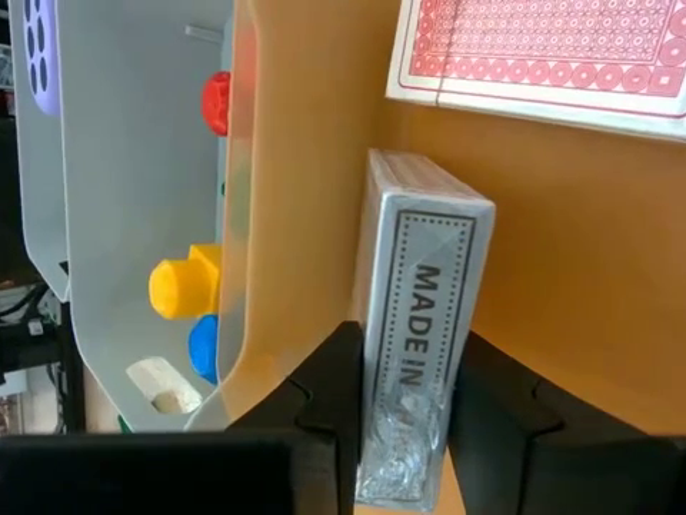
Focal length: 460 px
Let me know the depth of the silver card box seen at 416,329. Answer in cm. No need to be exact. Just the number.
Answer: 8
Let me know the depth of the red-backed card deck seen at 566,57. Answer in cm. No need to be exact. Just the number.
Answer: 11
Let me know the depth of the spot at pixel 553,59. Answer in cm. No need to be exact. Just the number.
Answer: 11
Let me know the depth of the spot at pixel 89,328. Answer in cm. No need to be exact. Just the number.
Answer: 24
